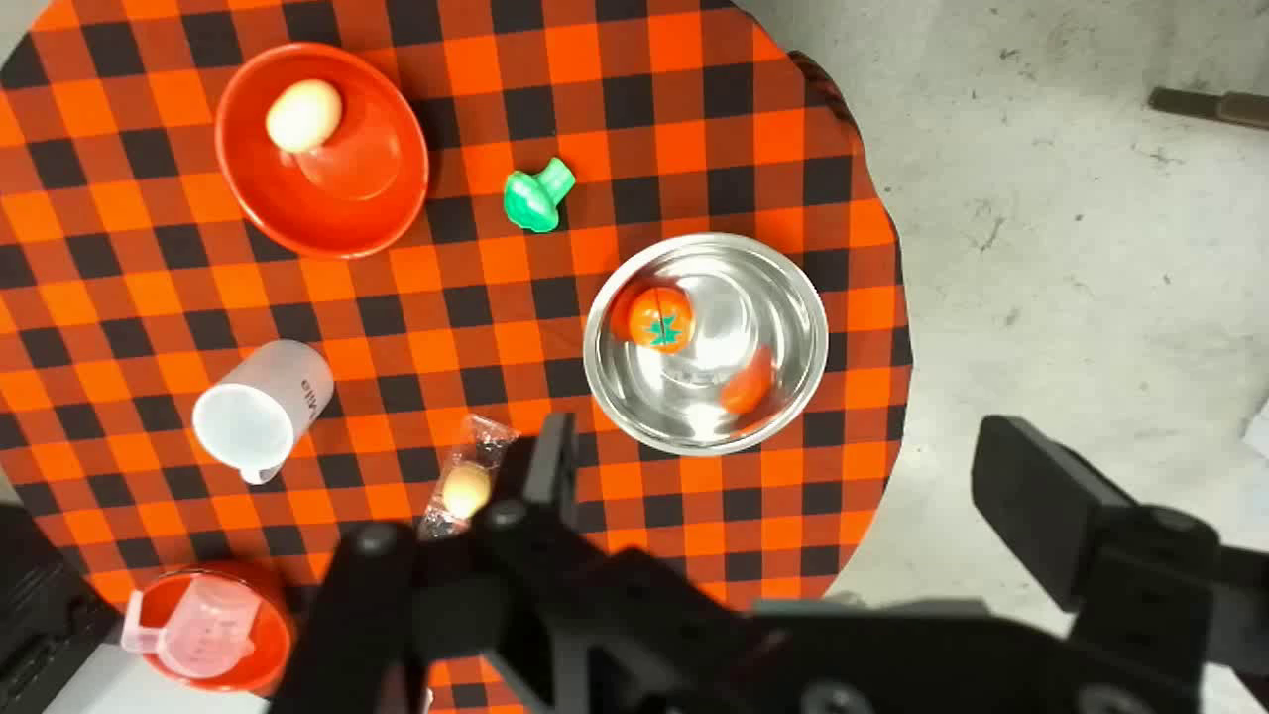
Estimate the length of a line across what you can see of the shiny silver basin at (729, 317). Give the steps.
Physical span ~ 19.9 cm
Opposite edges: (583, 345), (828, 345)
Span in the image = 828 - 583 = 245 px
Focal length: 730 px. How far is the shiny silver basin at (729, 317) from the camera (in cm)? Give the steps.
Distance = focal length * physical span / span in the image = 730 * 19.9 / 245 = 59.3 cm
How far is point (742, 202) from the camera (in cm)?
62.1
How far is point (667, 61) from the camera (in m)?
0.575
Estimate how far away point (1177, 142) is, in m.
1.312
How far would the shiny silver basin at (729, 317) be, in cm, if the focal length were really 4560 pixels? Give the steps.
Distance = focal length * physical span / span in the image = 4560 * 19.9 / 245 = 370.4 cm
